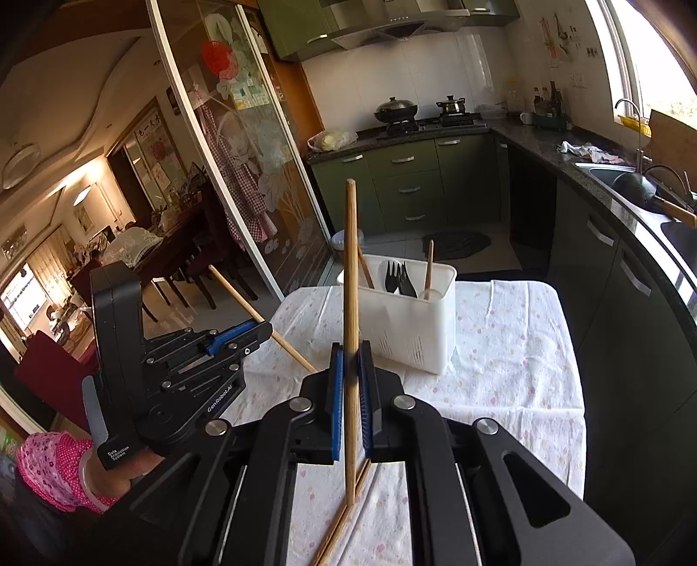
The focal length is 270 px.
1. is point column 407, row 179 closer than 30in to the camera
No
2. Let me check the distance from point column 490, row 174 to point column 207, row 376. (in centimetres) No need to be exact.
190cm
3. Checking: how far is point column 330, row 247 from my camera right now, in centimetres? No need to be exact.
210cm
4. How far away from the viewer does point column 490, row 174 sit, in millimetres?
1497mm
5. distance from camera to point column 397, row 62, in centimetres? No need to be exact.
153cm
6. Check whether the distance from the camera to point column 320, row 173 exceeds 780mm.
Yes
